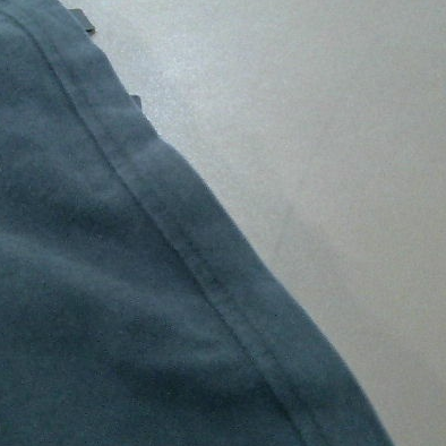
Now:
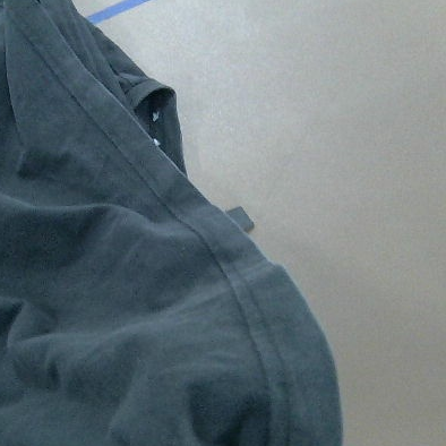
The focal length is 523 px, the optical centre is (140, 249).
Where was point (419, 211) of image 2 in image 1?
out of view
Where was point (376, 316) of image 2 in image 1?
out of view
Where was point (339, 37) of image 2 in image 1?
out of view
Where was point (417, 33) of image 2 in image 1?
out of view
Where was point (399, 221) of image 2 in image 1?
out of view
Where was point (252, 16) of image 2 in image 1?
out of view
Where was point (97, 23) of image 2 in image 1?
out of view
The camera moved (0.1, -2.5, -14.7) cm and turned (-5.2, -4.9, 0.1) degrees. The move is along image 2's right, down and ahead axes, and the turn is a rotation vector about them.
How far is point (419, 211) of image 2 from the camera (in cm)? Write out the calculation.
Same point in image 1: out of view, so can't triangulate
Depth by eye ≈ 32.9 cm
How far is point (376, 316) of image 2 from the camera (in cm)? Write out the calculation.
Same point in image 1: out of view, so can't triangulate
Depth by eye ≈ 31.3 cm
